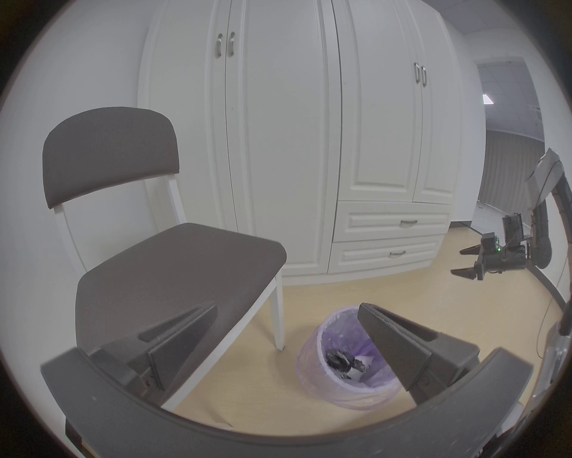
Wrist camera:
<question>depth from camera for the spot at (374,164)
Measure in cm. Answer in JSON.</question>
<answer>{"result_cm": 52.6}</answer>
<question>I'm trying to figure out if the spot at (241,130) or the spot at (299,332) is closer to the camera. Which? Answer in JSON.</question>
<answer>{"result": "spot at (241,130)"}</answer>
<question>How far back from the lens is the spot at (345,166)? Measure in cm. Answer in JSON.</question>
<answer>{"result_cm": 52.8}</answer>
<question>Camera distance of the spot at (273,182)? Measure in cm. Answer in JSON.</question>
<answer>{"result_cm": 54.5}</answer>
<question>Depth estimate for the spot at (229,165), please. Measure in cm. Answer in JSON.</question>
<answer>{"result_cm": 50.9}</answer>
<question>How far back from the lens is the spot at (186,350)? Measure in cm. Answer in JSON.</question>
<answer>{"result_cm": 5.6}</answer>
